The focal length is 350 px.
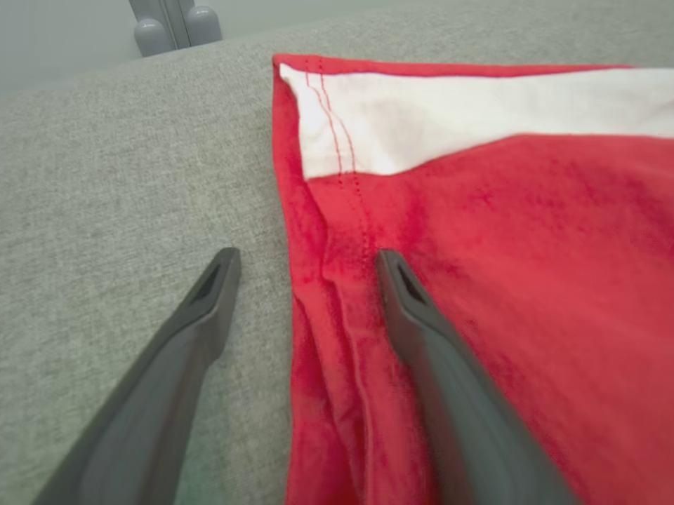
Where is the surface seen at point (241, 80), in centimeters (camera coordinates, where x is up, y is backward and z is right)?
(7.5, -14.1, -4.1)

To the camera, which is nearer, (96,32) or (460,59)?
(460,59)

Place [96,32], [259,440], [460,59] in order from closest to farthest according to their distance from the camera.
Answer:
[259,440] < [460,59] < [96,32]

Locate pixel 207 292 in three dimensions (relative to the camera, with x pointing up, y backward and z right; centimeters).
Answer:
(-1.0, -8.2, -3.2)

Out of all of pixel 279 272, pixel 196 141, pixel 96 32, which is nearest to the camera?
pixel 279 272

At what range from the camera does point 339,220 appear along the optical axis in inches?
4.12

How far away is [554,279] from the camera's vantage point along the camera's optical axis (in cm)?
9.9

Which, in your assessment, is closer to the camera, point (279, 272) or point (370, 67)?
point (279, 272)

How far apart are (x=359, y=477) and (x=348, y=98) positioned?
0.116 m

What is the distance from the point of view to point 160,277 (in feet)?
0.300

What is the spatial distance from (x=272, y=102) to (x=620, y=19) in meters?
0.197

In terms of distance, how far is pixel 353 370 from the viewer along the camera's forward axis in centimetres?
8.3

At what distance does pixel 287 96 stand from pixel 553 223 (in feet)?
0.325

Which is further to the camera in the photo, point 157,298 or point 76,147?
point 76,147

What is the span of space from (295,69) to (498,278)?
4.04 inches

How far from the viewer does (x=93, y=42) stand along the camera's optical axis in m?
0.362

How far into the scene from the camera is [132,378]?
6.0cm

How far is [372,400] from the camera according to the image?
0.261 ft

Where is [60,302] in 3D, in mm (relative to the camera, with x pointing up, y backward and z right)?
(-14, -85, -75)

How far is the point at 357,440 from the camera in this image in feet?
0.251

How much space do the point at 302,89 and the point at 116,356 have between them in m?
0.106

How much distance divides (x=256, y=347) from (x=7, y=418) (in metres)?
0.061

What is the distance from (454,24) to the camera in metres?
0.174
